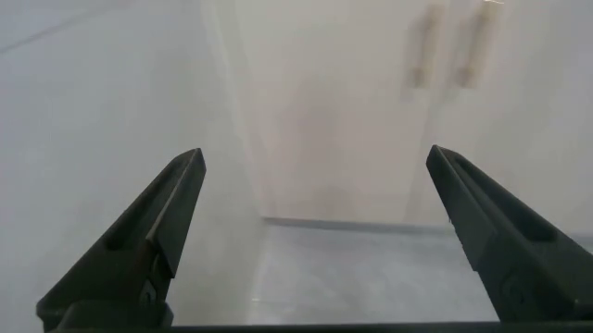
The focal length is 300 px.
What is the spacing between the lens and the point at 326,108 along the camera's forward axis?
0.635m

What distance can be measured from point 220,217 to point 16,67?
422 mm

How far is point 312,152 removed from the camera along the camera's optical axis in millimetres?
717

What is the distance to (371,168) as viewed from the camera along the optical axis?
0.731m

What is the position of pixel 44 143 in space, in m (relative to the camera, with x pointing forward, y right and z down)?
(0.290, -0.239, -0.025)

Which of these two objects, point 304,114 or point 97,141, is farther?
point 304,114

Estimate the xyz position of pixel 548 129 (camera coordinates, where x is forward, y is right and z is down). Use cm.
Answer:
(60.4, 51.5, -8.2)

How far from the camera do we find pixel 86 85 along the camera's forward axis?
32.8 centimetres

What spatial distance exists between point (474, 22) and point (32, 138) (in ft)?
2.024

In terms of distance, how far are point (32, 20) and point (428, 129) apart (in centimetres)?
63.8

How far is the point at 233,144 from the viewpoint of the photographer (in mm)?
671

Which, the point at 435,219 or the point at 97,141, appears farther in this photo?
the point at 435,219

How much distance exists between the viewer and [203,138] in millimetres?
550

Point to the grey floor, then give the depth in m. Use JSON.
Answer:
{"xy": [372, 277], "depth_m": 0.864}

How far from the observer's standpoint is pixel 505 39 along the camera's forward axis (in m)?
0.504

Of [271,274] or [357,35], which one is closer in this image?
[357,35]

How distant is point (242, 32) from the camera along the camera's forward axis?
1.811 feet

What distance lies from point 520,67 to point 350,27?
1.020 feet
